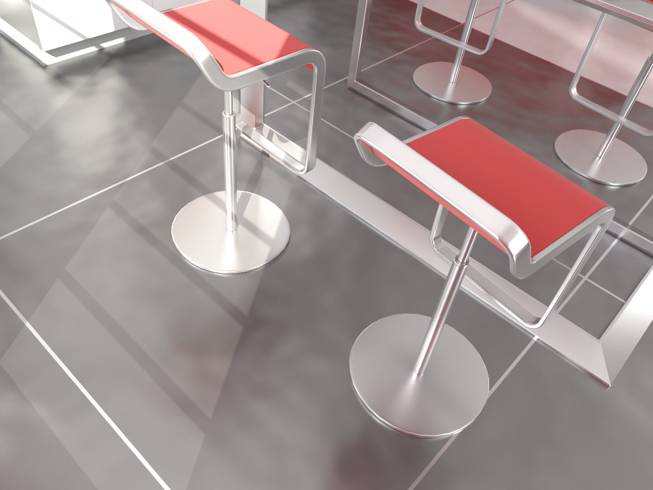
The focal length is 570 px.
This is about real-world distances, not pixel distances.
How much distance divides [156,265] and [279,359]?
1.81 ft

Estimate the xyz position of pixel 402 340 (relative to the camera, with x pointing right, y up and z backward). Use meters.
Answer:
(0.24, -0.30, -1.76)

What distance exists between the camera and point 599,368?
1748mm

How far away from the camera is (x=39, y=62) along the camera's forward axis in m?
2.70

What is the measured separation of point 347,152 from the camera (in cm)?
245

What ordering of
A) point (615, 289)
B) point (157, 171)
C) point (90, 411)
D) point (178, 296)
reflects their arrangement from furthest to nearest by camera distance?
point (157, 171), point (615, 289), point (178, 296), point (90, 411)

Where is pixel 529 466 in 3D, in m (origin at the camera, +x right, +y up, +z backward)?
(0.55, -0.60, -1.52)

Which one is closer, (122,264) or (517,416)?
(517,416)

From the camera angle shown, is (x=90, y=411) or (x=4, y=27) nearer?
(x=90, y=411)

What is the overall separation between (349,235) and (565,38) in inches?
93.6

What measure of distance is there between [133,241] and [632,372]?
1688mm

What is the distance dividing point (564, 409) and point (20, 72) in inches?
105

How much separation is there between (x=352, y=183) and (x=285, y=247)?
42cm

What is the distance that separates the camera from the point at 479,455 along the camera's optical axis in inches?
60.2

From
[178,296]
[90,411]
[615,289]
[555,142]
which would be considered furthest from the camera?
[555,142]

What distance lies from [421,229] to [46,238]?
131 centimetres

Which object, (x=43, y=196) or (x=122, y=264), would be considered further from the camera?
(x=43, y=196)

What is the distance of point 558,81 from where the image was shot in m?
3.12

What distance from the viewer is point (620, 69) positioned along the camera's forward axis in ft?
10.8

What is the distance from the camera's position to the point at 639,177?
2516mm

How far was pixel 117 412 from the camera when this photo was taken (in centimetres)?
151

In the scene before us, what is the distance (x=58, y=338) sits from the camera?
1.65 metres

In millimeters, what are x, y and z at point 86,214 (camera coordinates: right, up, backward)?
(-861, 111, -2027)
